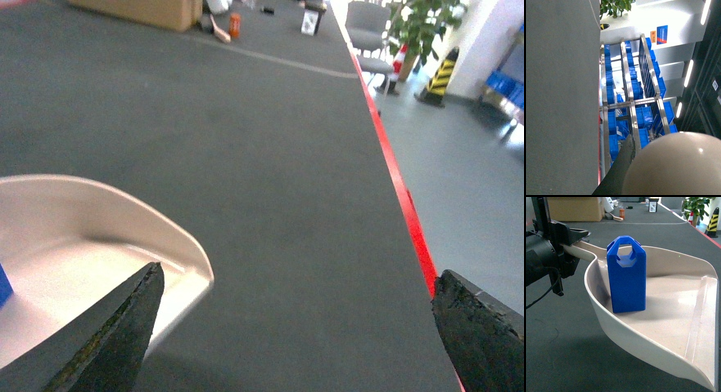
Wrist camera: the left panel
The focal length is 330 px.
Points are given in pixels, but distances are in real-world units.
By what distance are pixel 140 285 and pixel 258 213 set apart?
0.498 meters

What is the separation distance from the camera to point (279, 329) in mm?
412

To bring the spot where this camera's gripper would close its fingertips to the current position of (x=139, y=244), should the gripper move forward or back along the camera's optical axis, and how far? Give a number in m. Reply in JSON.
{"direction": "forward", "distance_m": 0.190}

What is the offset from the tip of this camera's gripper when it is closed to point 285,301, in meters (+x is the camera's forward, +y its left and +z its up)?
(0.345, -0.015, -0.111)

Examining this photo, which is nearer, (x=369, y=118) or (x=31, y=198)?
(x=31, y=198)

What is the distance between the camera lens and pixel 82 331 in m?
0.071

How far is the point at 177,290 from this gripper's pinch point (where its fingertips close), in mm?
188

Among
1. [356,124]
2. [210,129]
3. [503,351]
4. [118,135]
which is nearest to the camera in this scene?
[503,351]

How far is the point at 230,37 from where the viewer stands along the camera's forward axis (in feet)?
4.383

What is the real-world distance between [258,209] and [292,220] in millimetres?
62

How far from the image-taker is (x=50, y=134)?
63.2 cm

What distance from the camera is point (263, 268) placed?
0.487 metres

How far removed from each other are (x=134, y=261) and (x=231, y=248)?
0.228m

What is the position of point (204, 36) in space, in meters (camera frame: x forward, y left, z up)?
(1.365, 0.263, 0.709)

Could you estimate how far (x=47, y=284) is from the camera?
0.841 feet

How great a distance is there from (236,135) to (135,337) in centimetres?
72.5

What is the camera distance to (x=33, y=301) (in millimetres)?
245

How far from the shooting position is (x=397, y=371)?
1.316ft

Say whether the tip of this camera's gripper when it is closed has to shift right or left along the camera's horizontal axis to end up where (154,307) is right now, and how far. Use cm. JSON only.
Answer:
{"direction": "left", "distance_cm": 4.2}

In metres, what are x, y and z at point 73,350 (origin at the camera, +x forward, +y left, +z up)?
(0.065, 0.039, -0.029)

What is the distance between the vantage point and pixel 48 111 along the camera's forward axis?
2.277ft

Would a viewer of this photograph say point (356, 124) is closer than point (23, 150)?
No

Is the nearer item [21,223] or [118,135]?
[21,223]

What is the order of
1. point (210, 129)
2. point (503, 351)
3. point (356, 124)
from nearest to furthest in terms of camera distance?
point (503, 351) < point (210, 129) < point (356, 124)

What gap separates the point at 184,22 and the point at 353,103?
793mm

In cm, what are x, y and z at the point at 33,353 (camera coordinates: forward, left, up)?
(6.6, 4.7, -3.0)

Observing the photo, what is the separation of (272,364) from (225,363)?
2.12 inches
